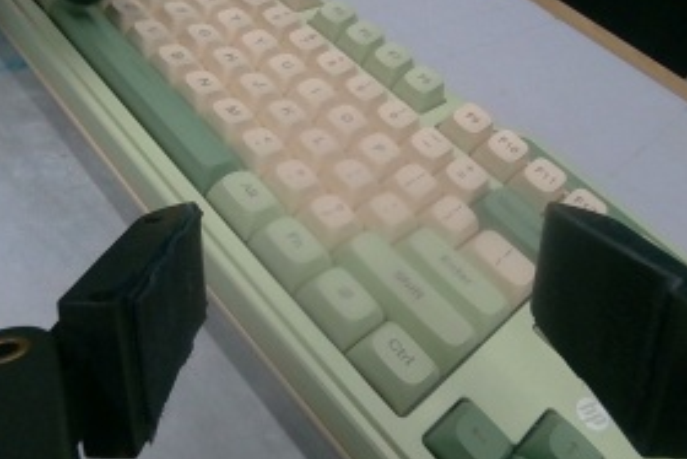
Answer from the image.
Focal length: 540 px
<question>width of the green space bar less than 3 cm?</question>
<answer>Yep</answer>
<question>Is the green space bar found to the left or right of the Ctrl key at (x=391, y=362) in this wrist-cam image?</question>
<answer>left</answer>
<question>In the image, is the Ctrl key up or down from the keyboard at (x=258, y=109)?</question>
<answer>down</answer>
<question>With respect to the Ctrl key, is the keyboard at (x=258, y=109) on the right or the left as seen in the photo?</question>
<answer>left</answer>
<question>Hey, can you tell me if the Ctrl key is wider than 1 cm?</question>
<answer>Yep</answer>
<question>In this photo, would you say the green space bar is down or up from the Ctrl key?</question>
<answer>up</answer>
